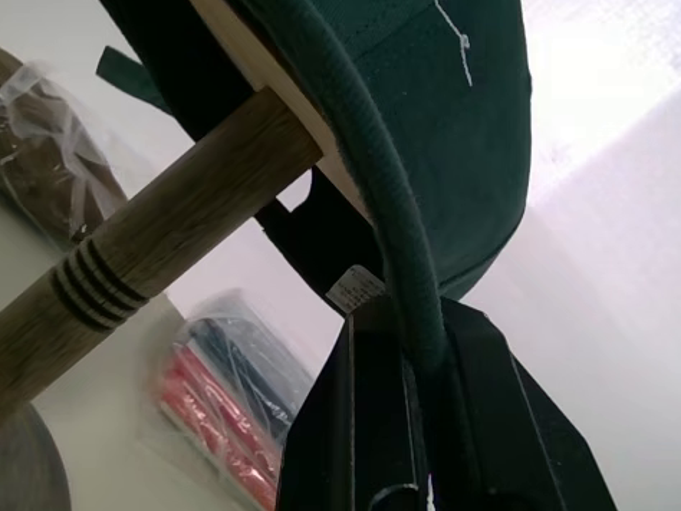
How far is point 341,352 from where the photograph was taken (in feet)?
0.243

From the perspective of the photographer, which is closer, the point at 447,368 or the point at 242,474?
the point at 447,368

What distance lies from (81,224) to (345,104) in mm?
387

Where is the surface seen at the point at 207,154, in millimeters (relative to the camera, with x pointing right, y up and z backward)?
(-31, 24, -132)

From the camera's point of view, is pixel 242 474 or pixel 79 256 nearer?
pixel 79 256

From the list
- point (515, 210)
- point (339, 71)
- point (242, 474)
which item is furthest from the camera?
point (242, 474)

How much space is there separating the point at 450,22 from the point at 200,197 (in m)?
0.065

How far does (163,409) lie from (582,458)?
0.340 metres

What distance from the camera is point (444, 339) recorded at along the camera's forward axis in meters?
0.073

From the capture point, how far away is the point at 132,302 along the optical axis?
0.130 metres

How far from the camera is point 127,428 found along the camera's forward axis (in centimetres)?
34.2

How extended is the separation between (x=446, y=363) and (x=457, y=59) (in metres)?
0.065

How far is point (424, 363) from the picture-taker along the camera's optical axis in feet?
0.235

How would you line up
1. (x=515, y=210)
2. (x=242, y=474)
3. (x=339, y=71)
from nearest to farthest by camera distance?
(x=339, y=71) < (x=515, y=210) < (x=242, y=474)

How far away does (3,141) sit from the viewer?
37.1 cm

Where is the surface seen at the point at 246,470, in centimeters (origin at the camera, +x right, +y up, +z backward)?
(-6.4, -14.7, -37.7)

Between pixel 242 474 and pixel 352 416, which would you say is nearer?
pixel 352 416

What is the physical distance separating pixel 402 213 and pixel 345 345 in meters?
0.020

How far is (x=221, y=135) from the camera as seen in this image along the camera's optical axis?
0.433ft

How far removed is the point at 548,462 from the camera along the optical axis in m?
0.061

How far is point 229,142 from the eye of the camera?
131mm

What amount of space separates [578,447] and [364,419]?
0.024 meters

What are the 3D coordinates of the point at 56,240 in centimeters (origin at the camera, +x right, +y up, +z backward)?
(-20.5, 1.1, -39.8)
